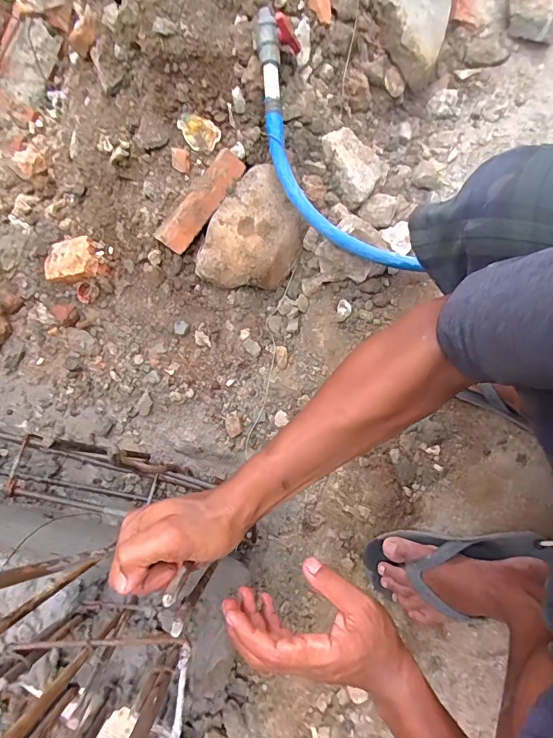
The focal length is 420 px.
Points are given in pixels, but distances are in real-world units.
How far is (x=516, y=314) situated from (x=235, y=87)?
61.1 centimetres

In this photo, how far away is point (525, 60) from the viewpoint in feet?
2.547

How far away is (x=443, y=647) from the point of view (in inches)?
22.42

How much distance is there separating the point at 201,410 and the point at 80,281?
336mm

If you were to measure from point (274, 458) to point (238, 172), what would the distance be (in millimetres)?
516

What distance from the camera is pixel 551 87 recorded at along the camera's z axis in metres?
0.772

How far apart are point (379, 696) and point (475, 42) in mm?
1033

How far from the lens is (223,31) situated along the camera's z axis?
642 millimetres

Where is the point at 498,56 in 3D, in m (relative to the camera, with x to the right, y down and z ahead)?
(0.413, -0.582, 0.776)

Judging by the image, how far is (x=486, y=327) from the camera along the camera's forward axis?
0.283 m

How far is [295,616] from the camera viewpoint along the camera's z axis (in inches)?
24.45

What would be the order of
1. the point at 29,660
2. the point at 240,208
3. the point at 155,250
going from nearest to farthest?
the point at 29,660
the point at 240,208
the point at 155,250

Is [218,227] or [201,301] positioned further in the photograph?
[201,301]

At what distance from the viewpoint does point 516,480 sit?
0.610 meters

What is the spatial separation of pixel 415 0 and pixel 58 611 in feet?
3.330

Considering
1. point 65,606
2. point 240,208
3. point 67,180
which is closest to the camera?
point 65,606

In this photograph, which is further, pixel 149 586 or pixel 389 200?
pixel 389 200

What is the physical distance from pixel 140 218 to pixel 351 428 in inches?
23.90

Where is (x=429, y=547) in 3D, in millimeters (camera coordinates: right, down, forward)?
(207, 241, 562)

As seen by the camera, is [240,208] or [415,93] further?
[415,93]

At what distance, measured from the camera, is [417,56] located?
71.4cm

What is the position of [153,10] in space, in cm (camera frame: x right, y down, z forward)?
(-18.4, -53.5, 62.1)

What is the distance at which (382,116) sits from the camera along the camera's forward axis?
0.773 meters
